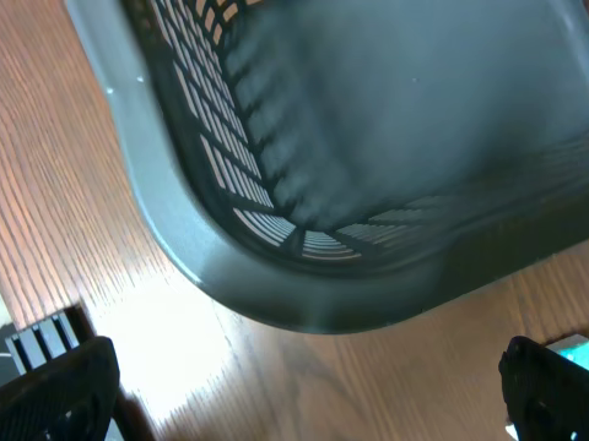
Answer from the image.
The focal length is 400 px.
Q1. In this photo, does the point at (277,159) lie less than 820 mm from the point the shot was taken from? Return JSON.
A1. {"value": true}

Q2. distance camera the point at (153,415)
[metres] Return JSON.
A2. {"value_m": 0.390}

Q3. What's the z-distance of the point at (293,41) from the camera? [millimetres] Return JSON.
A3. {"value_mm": 409}

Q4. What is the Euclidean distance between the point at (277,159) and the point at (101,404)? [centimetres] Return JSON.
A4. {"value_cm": 32.9}

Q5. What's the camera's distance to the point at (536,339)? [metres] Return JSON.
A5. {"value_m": 0.401}

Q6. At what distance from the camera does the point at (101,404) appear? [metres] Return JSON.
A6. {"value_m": 0.090}

